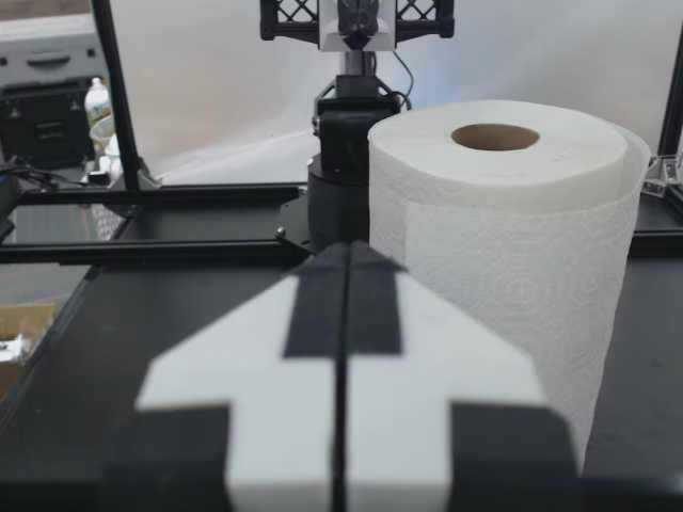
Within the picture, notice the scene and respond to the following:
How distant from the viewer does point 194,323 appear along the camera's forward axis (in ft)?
2.299

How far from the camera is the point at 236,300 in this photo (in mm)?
742

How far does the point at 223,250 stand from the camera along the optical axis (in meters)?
0.834

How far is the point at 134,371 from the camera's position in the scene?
629 mm
